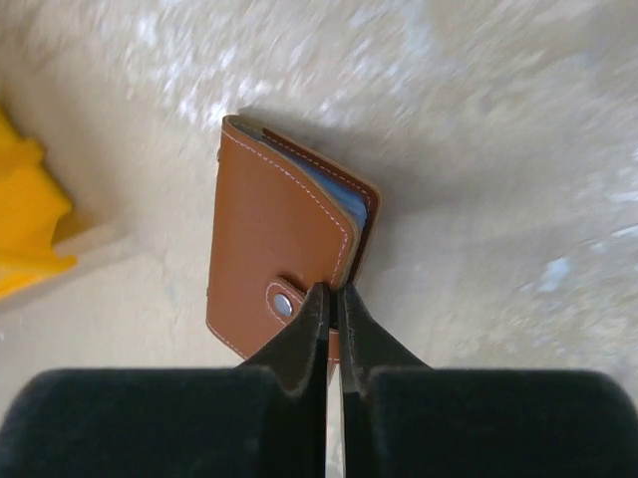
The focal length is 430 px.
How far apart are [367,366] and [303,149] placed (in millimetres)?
103

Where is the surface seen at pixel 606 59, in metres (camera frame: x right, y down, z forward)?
(0.084, -0.053, 0.122)

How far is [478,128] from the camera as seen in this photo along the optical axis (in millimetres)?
144

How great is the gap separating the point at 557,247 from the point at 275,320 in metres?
0.109

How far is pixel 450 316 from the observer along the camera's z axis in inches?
7.18

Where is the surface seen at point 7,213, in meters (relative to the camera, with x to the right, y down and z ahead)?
(-0.141, -0.011, 0.201)

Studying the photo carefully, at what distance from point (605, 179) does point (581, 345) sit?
70 mm

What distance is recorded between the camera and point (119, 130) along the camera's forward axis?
0.655 feet

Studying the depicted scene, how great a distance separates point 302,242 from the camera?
0.494 feet

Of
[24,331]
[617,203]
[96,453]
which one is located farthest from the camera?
[24,331]

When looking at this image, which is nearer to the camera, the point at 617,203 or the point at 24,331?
the point at 617,203

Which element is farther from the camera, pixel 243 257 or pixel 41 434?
pixel 243 257

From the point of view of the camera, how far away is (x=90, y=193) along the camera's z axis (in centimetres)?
22.5

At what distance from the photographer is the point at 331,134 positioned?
0.164 m

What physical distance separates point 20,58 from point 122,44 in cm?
5.9

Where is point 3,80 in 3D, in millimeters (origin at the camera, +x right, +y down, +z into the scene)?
(-148, -75, 210)

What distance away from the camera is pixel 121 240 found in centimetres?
23.4

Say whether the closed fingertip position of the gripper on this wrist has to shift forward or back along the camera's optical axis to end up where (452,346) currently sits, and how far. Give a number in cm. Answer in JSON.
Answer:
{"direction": "forward", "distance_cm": 4.0}

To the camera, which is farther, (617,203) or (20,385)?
(20,385)

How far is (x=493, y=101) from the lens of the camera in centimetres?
13.8

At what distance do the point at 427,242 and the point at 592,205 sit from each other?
0.059 m

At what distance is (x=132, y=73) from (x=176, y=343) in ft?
0.496

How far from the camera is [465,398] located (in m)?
0.032

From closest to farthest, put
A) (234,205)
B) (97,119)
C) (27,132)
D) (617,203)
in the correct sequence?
(617,203)
(234,205)
(97,119)
(27,132)

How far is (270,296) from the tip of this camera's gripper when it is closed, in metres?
0.031

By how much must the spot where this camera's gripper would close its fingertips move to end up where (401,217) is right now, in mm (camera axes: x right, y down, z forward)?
(27, -26, 20)

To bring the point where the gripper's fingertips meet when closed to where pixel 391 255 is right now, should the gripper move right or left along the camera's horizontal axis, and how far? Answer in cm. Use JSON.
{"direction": "right", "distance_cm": 2.5}
